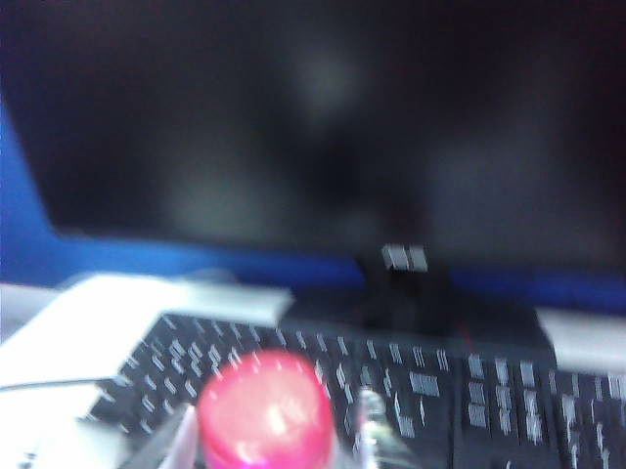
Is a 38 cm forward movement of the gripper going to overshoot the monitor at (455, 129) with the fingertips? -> yes
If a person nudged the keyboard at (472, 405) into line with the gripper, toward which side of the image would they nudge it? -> left
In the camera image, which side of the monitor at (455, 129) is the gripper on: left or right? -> left
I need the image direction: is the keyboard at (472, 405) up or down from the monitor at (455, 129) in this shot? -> down
